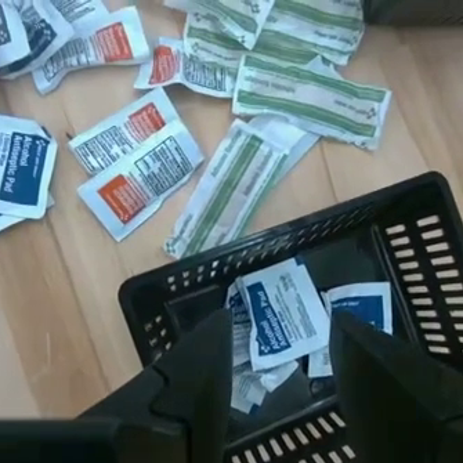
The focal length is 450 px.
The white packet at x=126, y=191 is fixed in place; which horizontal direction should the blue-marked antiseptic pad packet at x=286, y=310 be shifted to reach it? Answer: left
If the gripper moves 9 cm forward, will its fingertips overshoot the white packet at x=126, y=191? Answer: nope
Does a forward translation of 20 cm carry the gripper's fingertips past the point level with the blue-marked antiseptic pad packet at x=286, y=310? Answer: yep
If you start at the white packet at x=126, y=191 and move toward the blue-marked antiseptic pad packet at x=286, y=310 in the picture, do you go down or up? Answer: down
